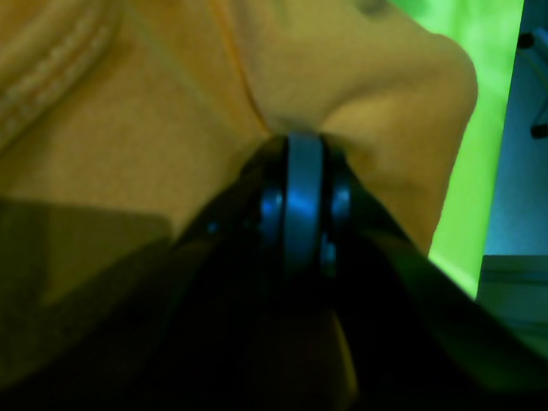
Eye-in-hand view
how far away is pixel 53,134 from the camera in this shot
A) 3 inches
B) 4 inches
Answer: B) 4 inches
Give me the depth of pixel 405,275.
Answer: 3 inches
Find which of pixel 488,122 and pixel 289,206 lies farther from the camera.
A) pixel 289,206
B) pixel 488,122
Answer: B) pixel 488,122
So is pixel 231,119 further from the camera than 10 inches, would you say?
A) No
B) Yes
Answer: A) No
